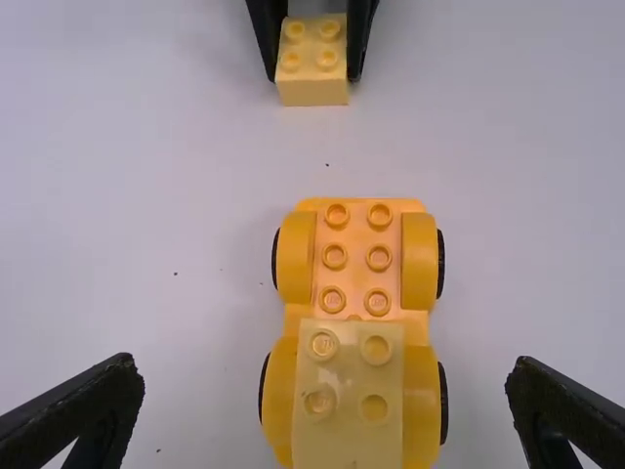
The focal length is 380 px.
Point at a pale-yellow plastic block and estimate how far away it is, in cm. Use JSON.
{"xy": [311, 68], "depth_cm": 17.2}
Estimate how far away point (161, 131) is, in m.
0.196
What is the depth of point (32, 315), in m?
0.175
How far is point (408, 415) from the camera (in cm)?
11.3
